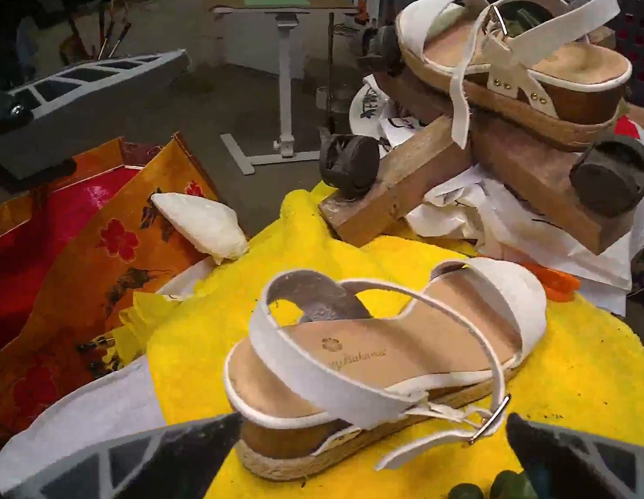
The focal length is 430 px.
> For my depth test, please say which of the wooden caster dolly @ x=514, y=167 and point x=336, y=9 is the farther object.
point x=336, y=9
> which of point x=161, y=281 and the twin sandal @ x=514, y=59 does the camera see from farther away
point x=161, y=281
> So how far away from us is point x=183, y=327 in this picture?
27.6 centimeters
